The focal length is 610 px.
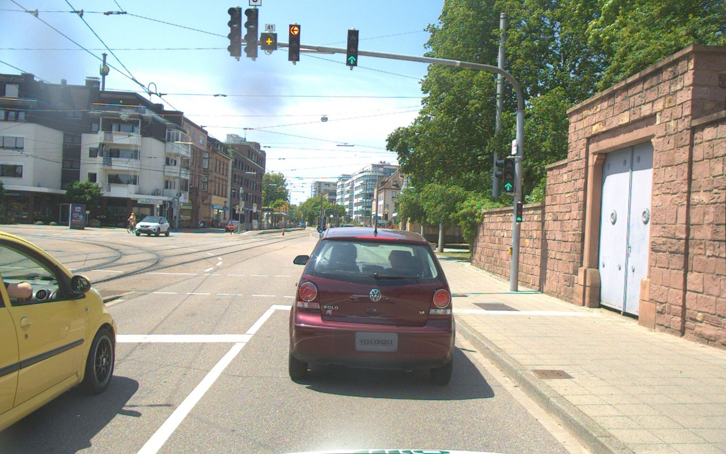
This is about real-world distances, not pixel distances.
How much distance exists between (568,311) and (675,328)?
2.64 metres

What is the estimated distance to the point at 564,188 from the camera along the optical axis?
44.6 feet

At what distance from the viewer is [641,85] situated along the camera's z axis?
1009cm

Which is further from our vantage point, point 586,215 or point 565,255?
point 565,255

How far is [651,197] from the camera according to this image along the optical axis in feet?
33.0

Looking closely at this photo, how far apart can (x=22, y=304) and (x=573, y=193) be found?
1103 cm

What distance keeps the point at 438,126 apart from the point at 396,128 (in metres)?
3.47

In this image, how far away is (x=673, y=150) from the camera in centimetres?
895

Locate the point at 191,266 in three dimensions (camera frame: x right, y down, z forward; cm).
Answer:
(-587, 136, 2019)

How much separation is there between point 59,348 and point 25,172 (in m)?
68.7

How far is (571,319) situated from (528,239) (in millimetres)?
6523

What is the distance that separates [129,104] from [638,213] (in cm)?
7213

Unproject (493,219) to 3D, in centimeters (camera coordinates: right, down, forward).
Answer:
(417, -11, 2051)

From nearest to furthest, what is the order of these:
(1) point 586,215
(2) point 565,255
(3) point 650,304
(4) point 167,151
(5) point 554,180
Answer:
(3) point 650,304 < (1) point 586,215 < (2) point 565,255 < (5) point 554,180 < (4) point 167,151

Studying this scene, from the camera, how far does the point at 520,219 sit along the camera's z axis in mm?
14713

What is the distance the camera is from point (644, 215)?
1032cm

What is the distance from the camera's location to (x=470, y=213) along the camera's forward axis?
74.2 feet

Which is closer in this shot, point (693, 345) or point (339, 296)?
point (339, 296)

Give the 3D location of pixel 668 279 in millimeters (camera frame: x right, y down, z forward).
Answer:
(4385, 780, 8939)

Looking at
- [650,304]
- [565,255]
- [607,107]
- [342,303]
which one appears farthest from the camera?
[565,255]

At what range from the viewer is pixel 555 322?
9.52 metres

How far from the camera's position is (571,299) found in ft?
41.9

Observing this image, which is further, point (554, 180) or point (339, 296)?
point (554, 180)
